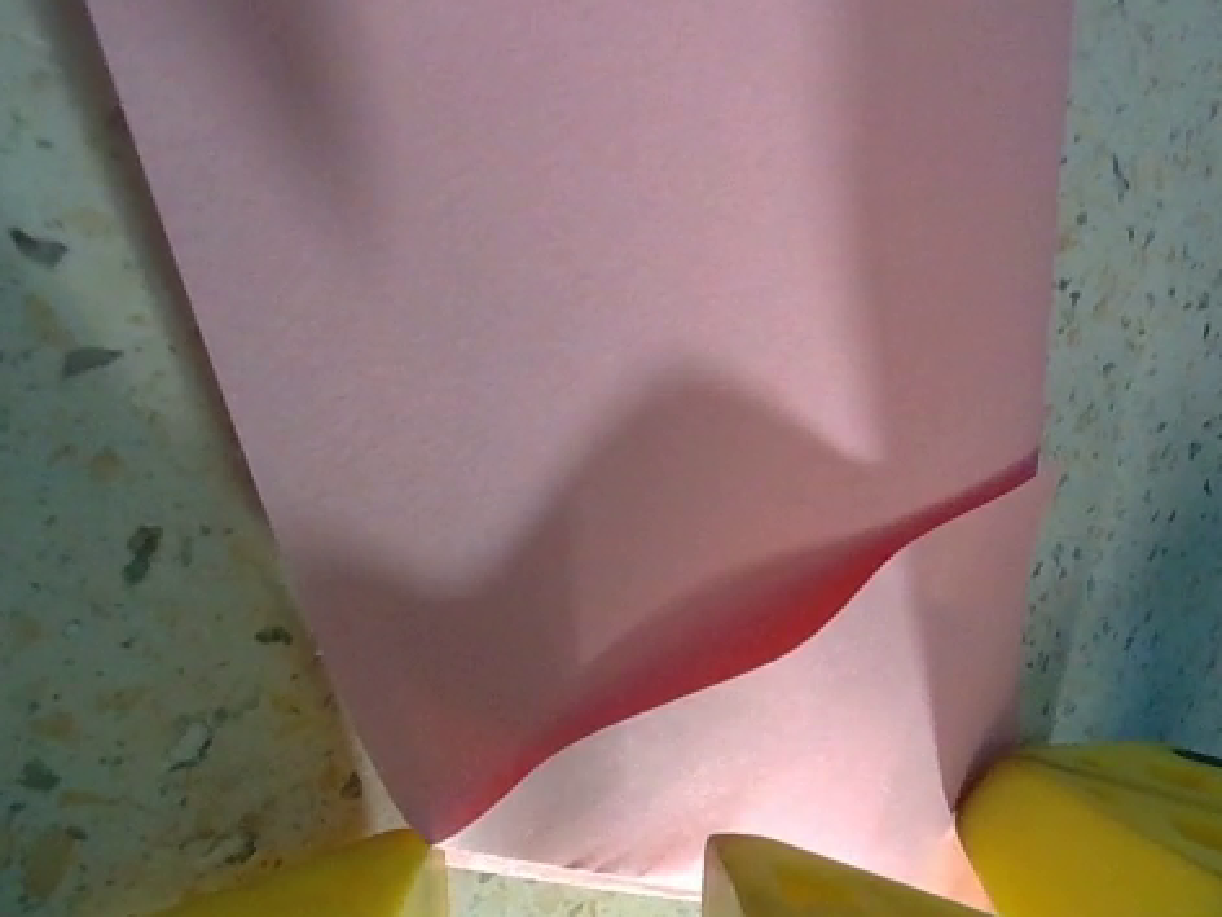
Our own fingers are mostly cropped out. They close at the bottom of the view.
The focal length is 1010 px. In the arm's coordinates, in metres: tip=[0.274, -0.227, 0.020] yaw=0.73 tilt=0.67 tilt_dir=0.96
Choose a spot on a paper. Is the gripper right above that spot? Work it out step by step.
Paper: pixel (612, 286)
Going straight down, the gripper lands at: (510, 831)
Gap right in the image ≈ 0.011 m
Gap up in the image ≈ 0.053 m
Image right, in the arm's axes = (cos(yaw), sin(yaw)) = (cos(0.73), sin(0.73)) = (0.745, 0.667)
Image up, in the arm's axes = (-sin(yaw), cos(yaw)) = (-0.667, 0.745)
Move = gap right * image right + gap up * image up = 0.011 * (0.745, 0.667) + 0.053 * (-0.667, 0.745) = (-0.027, 0.047) m
Goal = tip + move = (0.274, -0.227) + (-0.027, 0.047) = (0.247, -0.180) m
Length of the move = sqrt((-0.027)^2 + 0.047^2) = 0.054 m
Lined up (within 0.02 m)? 0.054 >= 0.02, so no
